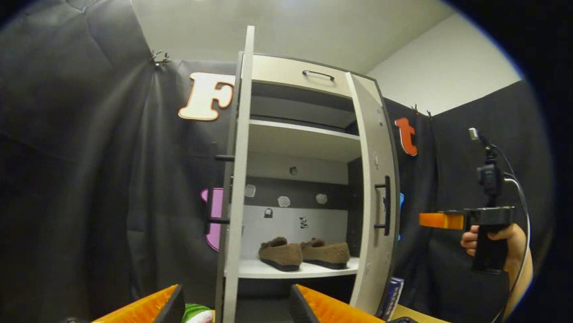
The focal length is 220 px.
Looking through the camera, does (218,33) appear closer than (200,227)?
No

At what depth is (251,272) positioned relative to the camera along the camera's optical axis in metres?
0.427

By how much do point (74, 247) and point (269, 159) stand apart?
2.427 feet

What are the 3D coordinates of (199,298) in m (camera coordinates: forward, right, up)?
(0.660, -0.340, -0.650)

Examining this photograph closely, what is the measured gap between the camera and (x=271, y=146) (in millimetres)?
772

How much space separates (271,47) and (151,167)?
1.999 metres

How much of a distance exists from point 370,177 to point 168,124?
2.670ft

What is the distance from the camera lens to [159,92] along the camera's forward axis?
0.844 metres

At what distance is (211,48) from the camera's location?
1883mm

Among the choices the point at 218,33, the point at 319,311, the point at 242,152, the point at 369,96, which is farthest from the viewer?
the point at 218,33

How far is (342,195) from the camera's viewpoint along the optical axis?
0.876 metres

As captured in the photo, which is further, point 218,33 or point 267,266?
point 218,33

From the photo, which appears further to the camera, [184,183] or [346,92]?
[184,183]

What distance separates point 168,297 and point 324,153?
30.69 inches

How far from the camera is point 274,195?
0.798m

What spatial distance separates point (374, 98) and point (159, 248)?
3.363 feet

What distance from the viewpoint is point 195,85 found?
886mm

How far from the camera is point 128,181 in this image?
0.628 m

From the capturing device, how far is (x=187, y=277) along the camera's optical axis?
0.672 metres

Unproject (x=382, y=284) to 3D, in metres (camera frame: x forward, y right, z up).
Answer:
(0.482, 0.313, -0.379)

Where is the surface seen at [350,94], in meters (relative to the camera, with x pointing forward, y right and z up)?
(0.684, 0.229, 0.265)

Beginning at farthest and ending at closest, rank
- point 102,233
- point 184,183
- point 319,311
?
1. point 184,183
2. point 102,233
3. point 319,311

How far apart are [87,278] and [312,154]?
0.905 m
